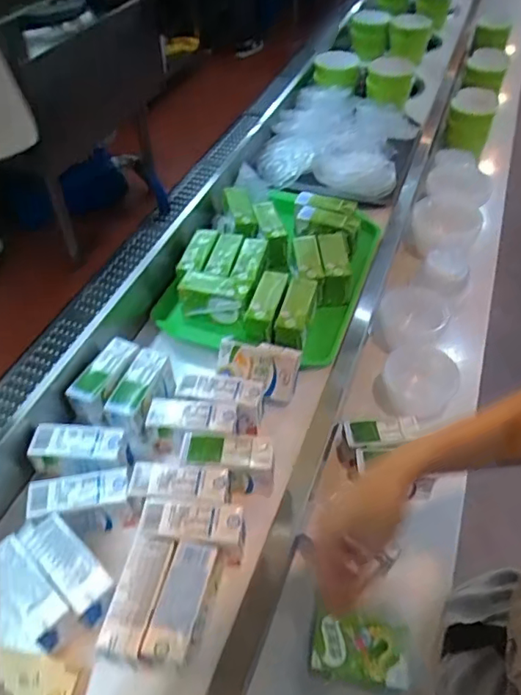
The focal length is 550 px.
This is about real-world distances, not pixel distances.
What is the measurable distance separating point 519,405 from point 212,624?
0.38 m

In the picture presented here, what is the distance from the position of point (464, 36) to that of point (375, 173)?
33.72 inches

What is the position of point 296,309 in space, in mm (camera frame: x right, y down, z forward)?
(50, -53, 769)

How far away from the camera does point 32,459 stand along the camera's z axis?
644 mm

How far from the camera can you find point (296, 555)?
662mm

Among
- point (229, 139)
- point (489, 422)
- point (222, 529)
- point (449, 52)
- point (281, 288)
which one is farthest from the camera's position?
point (229, 139)

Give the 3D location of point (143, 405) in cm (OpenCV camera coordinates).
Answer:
(-14.5, 7.2, 67.7)

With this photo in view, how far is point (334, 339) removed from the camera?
0.82 meters

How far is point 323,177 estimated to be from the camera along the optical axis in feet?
3.46

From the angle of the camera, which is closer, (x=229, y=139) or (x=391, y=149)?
(x=391, y=149)

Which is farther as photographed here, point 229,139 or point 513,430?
point 229,139

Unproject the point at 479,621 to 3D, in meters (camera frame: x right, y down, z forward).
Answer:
(0.216, 0.269, 0.537)

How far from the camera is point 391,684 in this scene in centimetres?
59.7

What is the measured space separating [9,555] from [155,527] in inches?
5.88

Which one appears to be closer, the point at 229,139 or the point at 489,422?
the point at 489,422

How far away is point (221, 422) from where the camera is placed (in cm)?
65.5

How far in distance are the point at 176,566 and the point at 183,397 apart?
20.8cm

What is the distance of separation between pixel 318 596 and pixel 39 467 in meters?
0.37

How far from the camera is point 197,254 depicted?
2.795ft

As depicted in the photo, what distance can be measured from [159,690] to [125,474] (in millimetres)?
215

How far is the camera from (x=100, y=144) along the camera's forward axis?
2.09 m

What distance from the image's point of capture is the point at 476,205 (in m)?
1.17

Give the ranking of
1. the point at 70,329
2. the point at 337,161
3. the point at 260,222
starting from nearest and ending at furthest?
the point at 260,222
the point at 337,161
the point at 70,329
